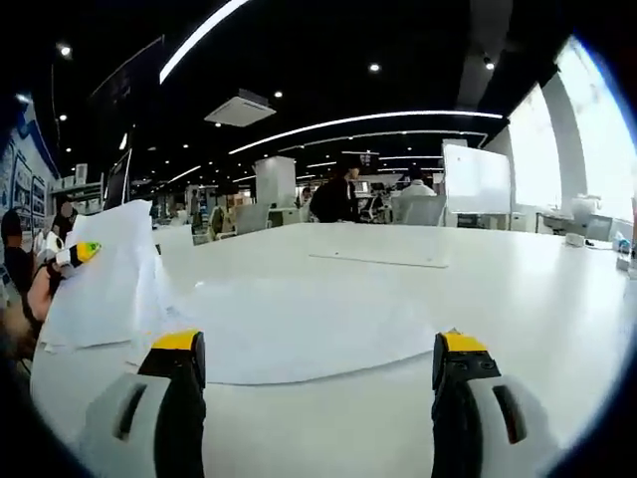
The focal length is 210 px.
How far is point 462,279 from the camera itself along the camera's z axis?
10.66 inches

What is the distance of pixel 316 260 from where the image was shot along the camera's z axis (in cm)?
43.2

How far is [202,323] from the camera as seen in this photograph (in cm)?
19.7

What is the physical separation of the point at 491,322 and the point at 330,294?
20.4 centimetres

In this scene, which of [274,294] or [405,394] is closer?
[405,394]

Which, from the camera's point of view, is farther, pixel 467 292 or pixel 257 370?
pixel 467 292

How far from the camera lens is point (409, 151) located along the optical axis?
16.390ft

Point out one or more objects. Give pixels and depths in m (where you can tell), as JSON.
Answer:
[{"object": "white board", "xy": [478, 179], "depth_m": 1.431}, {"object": "white tabletop", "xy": [517, 298]}]

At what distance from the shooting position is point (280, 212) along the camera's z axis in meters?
3.75

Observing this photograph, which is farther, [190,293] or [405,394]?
[190,293]

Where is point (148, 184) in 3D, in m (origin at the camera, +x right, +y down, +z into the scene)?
(-4.956, -1.678, 4.464)

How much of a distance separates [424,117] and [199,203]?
5.85m

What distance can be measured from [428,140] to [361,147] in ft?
6.51

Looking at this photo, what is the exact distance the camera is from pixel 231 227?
2556 mm

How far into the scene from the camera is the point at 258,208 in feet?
8.49

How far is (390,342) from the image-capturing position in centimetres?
16.2

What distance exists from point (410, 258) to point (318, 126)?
4.51 m

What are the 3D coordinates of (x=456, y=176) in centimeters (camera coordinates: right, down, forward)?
(116.5, -55.5, 144.1)
